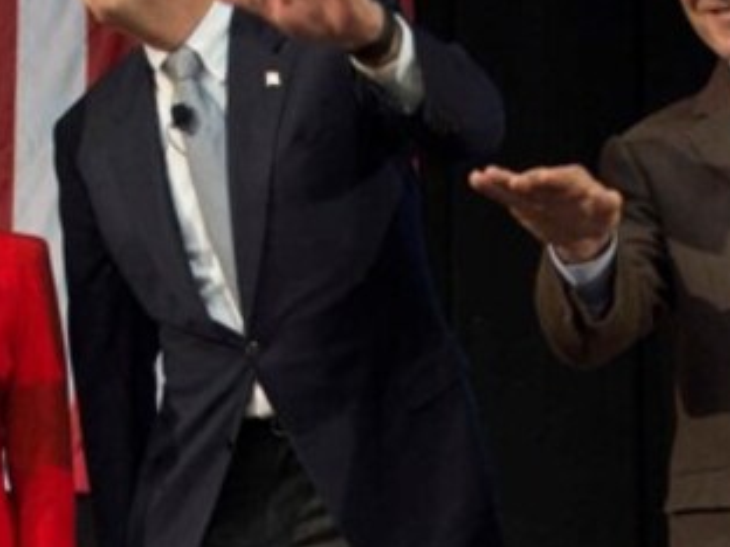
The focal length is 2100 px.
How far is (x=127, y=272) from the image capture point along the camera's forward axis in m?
2.34

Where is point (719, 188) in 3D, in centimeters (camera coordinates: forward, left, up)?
(222, -37, 9)

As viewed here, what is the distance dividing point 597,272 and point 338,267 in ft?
0.95

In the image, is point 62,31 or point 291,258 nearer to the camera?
point 291,258

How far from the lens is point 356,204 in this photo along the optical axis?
89.0 inches

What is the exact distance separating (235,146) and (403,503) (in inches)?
16.9

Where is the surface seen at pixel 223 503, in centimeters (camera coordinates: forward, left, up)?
(224, 15, -25)

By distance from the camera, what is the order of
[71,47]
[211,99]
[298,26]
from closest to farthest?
1. [298,26]
2. [211,99]
3. [71,47]

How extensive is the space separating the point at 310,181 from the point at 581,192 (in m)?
0.38

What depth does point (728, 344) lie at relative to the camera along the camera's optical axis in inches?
85.7

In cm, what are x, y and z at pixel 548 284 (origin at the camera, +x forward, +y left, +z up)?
(216, -19, -1)

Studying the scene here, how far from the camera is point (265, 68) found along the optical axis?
91.3 inches

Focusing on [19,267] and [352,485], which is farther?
[19,267]

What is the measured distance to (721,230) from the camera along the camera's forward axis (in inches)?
87.0

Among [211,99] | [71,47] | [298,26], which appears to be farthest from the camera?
[71,47]

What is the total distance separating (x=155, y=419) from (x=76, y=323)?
0.52ft

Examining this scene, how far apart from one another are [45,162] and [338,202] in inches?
80.3

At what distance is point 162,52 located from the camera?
2.41m

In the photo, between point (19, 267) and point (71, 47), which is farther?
point (71, 47)

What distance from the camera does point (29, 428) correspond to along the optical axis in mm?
2601

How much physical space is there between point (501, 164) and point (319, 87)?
6.09ft

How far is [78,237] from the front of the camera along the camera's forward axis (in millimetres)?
2442

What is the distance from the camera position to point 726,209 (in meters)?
2.22
